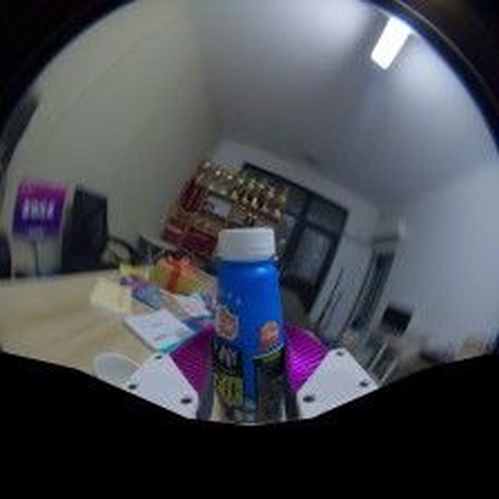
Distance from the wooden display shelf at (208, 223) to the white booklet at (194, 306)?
269.1 cm.
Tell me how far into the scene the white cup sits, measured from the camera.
16.5 cm.
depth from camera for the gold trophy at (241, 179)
335.6 cm.
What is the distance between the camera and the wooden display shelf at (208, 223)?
330.9 cm.
